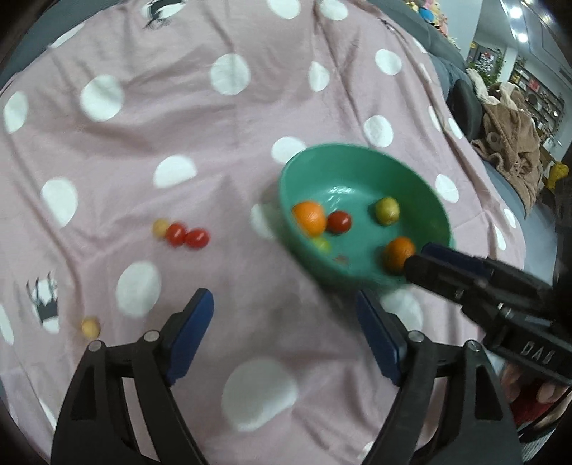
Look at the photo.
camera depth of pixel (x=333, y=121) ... 41 centimetres.
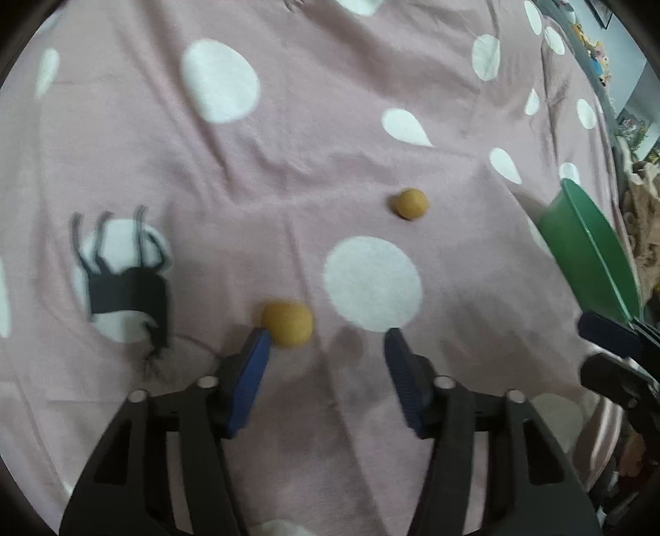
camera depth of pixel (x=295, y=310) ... 13 centimetres.
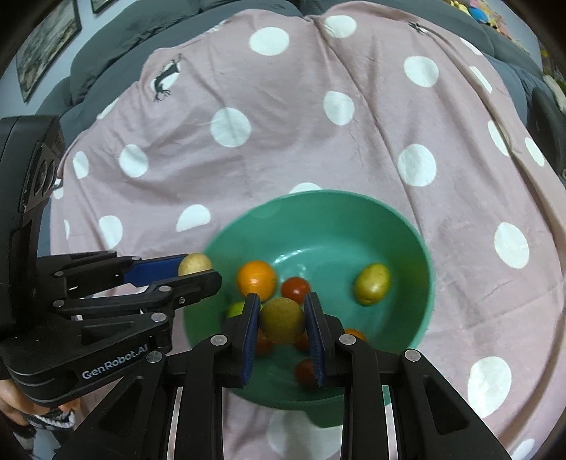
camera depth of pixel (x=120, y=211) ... 36 centimetres.
